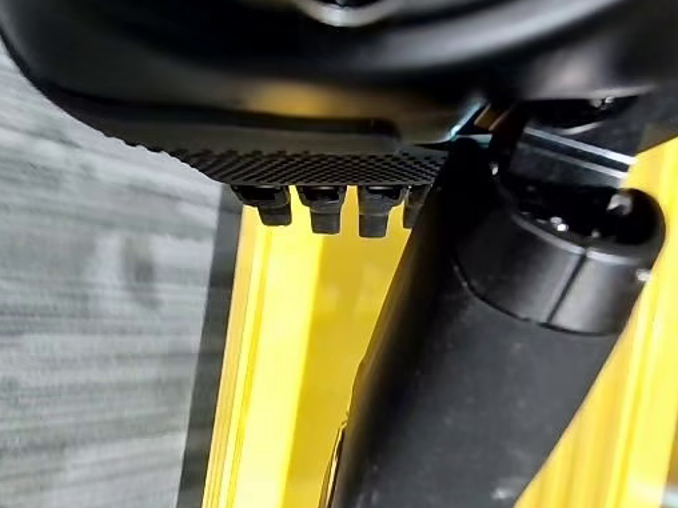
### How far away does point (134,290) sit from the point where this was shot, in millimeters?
636 mm

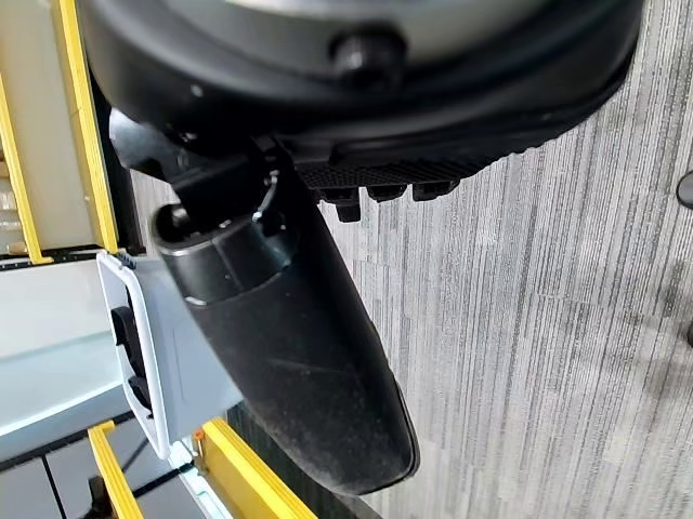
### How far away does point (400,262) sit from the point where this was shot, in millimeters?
809 mm

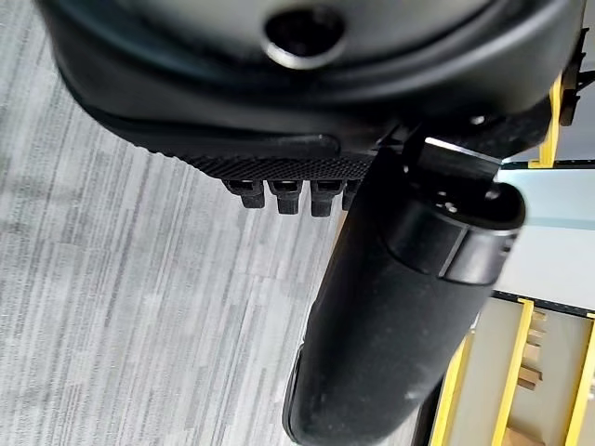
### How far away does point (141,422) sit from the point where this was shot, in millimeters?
694 mm

